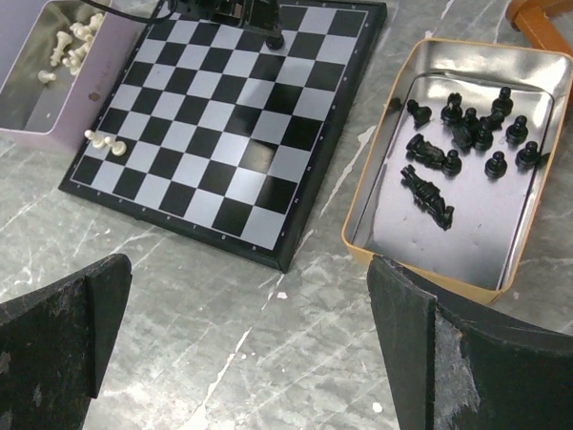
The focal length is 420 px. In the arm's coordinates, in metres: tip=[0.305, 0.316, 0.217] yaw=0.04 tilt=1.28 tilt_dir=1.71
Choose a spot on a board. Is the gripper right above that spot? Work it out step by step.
Board: at (227, 109)
Spot straight below the gripper: (337, 332)
Offset right in the image ≈ -0.094 m
Offset up in the image ≈ 0.221 m
Image right, in the arm's axes = (cos(yaw), sin(yaw)) = (cos(0.04), sin(0.04)) = (0.999, 0.040)
Image up, in the arm's axes = (-sin(yaw), cos(yaw)) = (-0.040, 0.999)
Move = offset right · image right + offset up · image up = -0.094 · (0.999, 0.040) + 0.221 · (-0.040, 0.999) = (-0.103, 0.217) m
New position = tip + move = (0.305, 0.316) + (-0.103, 0.217) = (0.202, 0.533) m
Distance to move = √((-0.103)² + 0.217²) = 0.240 m
Lined up (within 0.02 m)? 0.240 ≥ 0.02, so no
